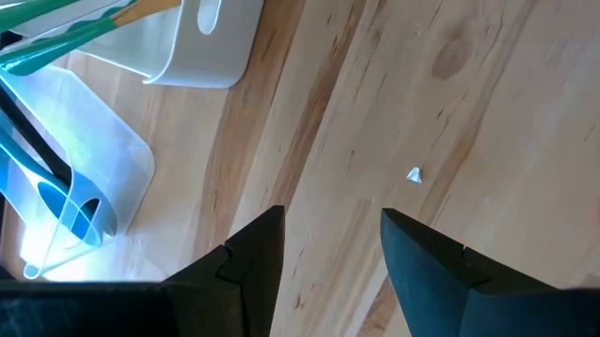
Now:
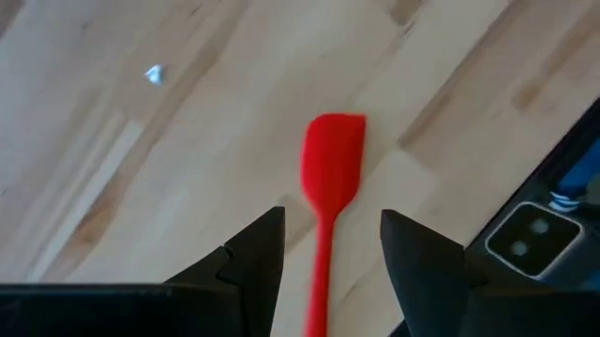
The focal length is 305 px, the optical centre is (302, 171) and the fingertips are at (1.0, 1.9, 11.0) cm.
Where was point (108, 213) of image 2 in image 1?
[391, 302]
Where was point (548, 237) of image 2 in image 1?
out of view
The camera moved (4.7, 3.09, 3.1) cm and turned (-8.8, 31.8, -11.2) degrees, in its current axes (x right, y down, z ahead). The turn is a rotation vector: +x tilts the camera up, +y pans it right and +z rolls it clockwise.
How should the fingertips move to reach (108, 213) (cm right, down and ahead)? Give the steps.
Match in image 1: (391, 302)
Lens distortion: small
Corrected for the turn = (391, 302) rotated by (8.8, -31.8, 11.2) degrees = (196, 248)
Parallax in x = 196 − 108 = 88 px
Pixels from centre = 196 − 302 = -106 px
Depth = (focal length × move right − pixels from centre × move ahead) ÷ parallax = (305 × 4.7 − (-106) × 3.1) ÷ 88 = (1433.5 − (-328.6)) ÷ 88 = 1762.1 ÷ 88 = 20.0 cm
Right of the camera ≈ -12.9 cm
Down from the camera ≈ 2.8 cm
From the fingertips = (right, down, depth) − fingertips = (-12.9, 2.8, 20.0) − (1.0, 1.9, 11.0) = (-13.9, 0.9, 9.0) cm
If I closed now, would that point be between the fingertips? no
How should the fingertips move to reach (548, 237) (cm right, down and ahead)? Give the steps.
Match in image 1: out of view, so can't triangulate
Depth by eye ≈ 18.1 cm
Right of the camera ≈ 14.9 cm
Down from the camera ≈ 4.0 cm
From the fingertips = (right, down, depth) − fingertips = (14.9, 4.0, 18.1) − (1.0, 1.9, 11.0) = (13.9, 2.1, 7.1) cm
If I closed now, would that point be between the fingertips? no
